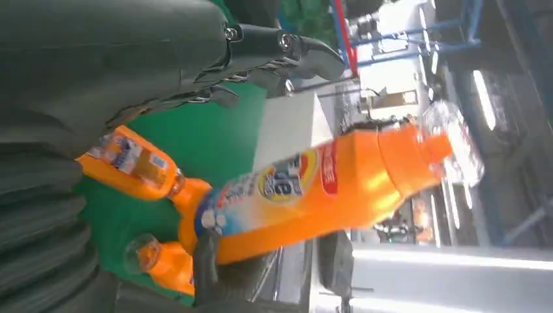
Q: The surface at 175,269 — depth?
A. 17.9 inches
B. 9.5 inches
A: A
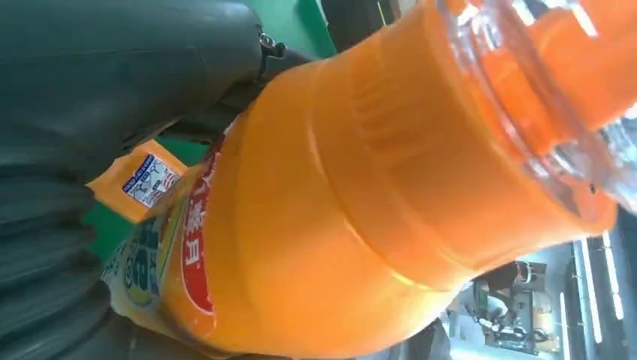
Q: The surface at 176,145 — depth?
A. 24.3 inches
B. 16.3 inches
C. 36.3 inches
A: B
